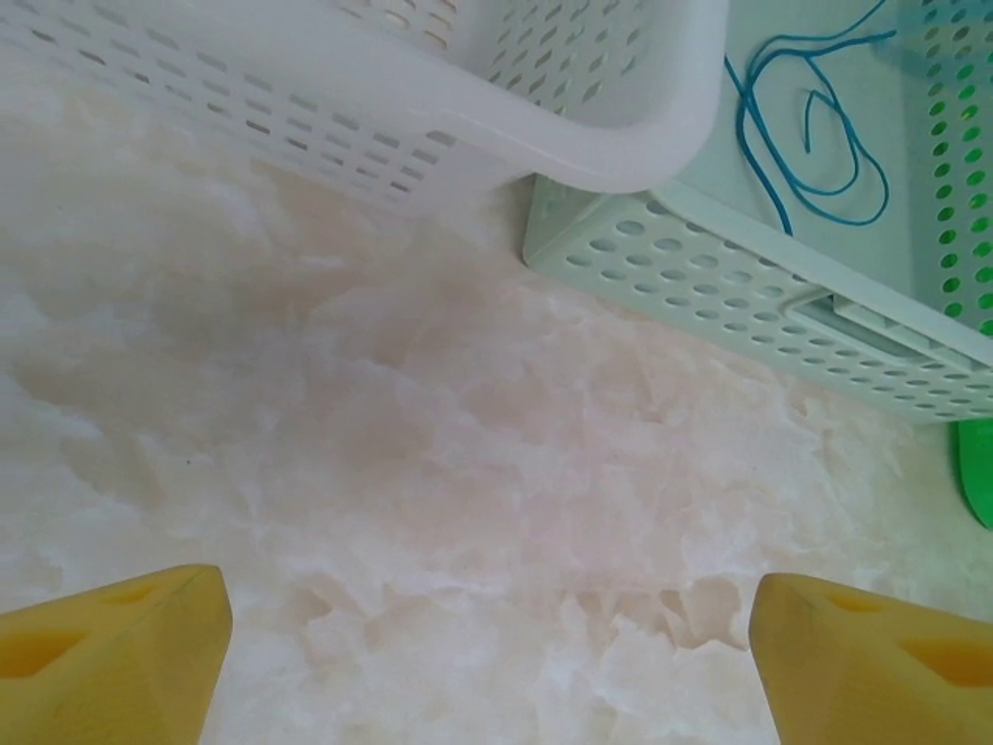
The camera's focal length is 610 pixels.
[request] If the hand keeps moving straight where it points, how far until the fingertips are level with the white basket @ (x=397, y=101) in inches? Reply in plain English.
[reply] Estimated 1.8 in.
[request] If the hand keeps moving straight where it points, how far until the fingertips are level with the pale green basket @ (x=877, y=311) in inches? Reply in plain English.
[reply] Estimated 4.2 in.
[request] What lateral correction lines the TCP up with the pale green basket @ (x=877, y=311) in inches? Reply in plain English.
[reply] Something like 4.6 in to the right.
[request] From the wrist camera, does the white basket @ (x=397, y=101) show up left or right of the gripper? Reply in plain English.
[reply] Should be left.
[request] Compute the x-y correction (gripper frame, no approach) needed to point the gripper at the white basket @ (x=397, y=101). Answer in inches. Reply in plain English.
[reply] You'd move 0.6 in to the left and 2.7 in up.
